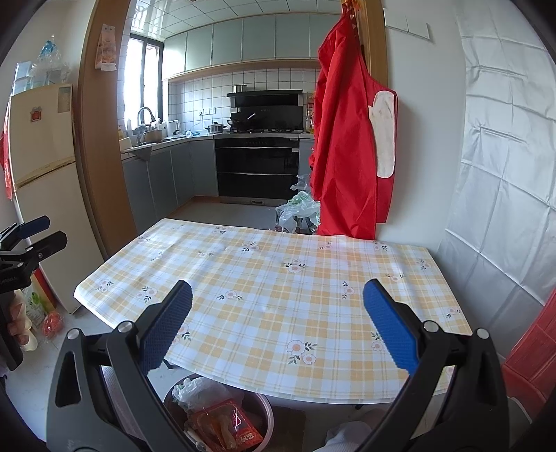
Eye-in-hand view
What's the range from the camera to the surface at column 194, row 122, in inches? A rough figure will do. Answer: 101 in
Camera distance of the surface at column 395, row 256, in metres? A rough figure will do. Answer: 0.67 m
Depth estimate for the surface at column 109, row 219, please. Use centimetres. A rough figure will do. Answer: 110 cm
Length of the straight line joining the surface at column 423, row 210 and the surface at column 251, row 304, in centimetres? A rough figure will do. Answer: 69 cm
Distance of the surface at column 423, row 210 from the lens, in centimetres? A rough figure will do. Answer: 68 cm
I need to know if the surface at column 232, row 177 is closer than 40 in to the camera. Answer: no
